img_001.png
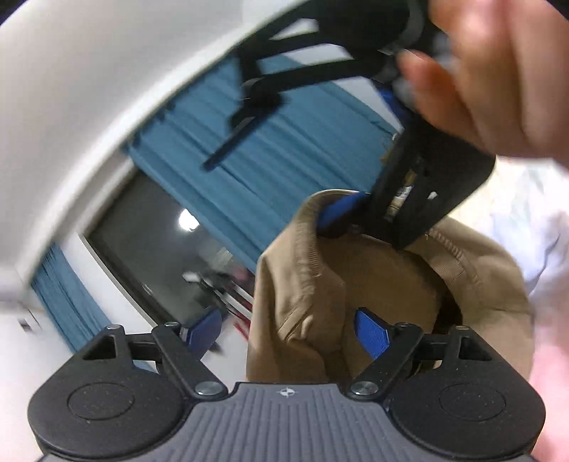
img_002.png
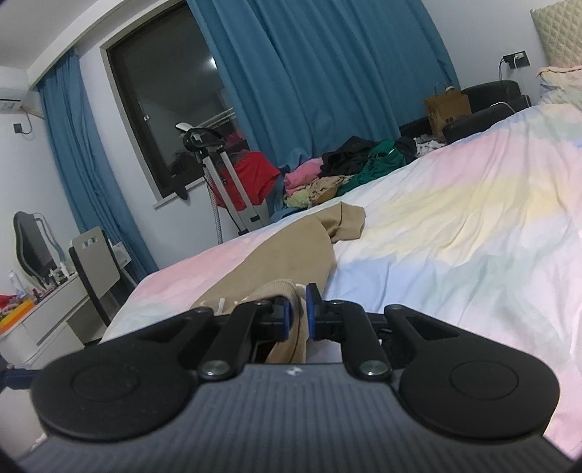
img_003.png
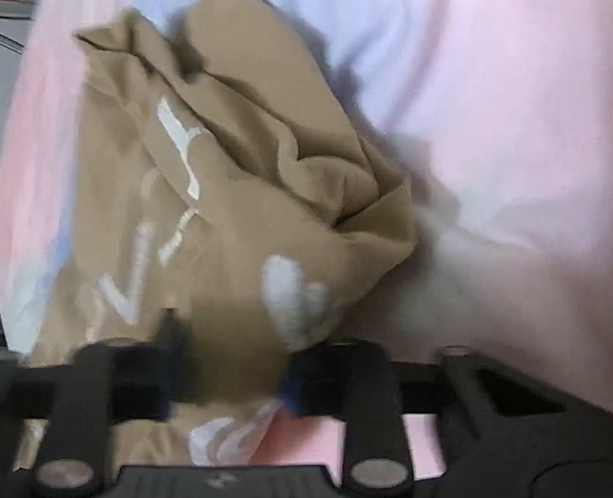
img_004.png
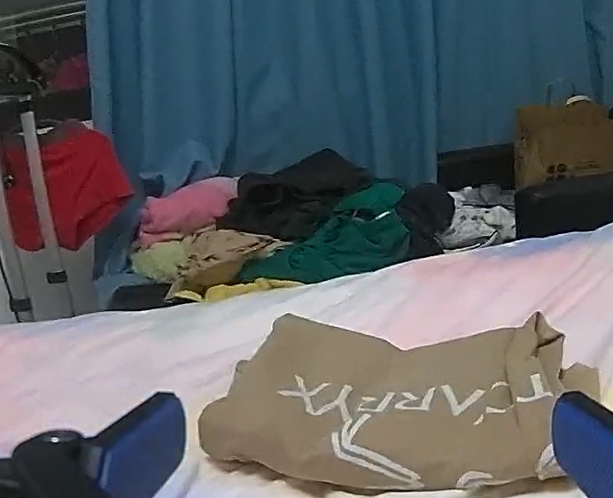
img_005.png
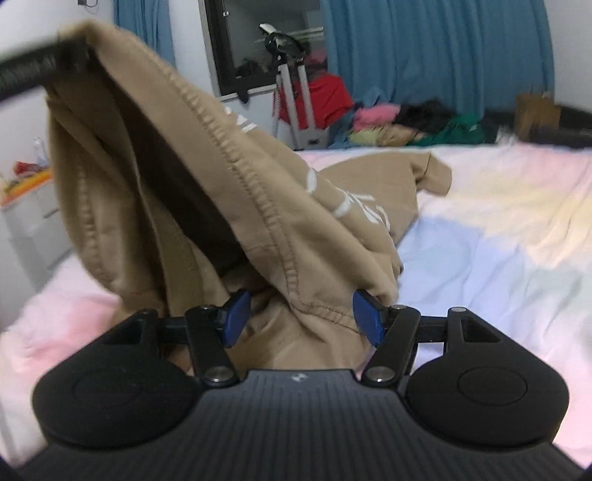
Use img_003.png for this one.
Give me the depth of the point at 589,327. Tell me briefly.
I'd say 0.10 metres.
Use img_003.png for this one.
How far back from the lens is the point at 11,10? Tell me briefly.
It's about 0.93 metres away.
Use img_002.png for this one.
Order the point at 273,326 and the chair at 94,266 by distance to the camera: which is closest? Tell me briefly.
The point at 273,326 is closer.
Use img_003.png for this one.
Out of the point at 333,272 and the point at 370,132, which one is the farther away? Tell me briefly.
That would be the point at 370,132.
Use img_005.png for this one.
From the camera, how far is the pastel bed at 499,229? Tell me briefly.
0.28 metres or so.
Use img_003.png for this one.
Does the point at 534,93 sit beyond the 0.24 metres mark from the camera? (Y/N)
N
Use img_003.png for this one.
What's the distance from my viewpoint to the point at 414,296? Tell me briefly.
Depth: 0.14 metres.
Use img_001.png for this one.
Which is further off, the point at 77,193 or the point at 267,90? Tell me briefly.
I'd go with the point at 77,193.
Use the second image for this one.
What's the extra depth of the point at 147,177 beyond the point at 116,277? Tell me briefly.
Around 0.38 metres, I think.
